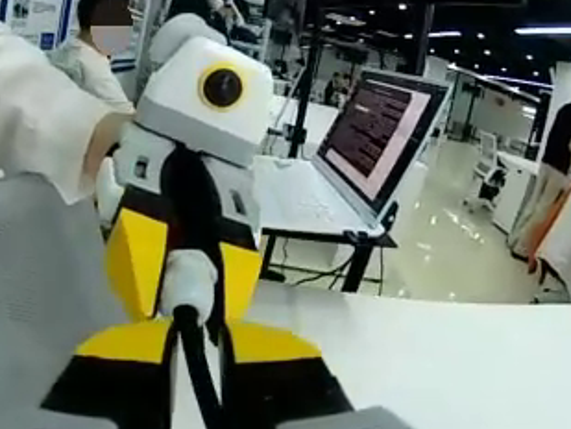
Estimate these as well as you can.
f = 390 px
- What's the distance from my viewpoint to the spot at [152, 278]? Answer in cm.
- Roughly 15.1 centimetres.
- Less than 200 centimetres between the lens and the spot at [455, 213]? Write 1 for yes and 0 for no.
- 0
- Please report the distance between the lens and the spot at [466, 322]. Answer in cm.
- It's roughly 67.2 centimetres from the lens.
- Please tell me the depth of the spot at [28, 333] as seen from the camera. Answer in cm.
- Maybe 27.4 centimetres.
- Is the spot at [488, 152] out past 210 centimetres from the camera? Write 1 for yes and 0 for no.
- 1
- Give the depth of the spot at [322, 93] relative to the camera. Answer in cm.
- The spot at [322, 93] sits about 443.1 centimetres away.
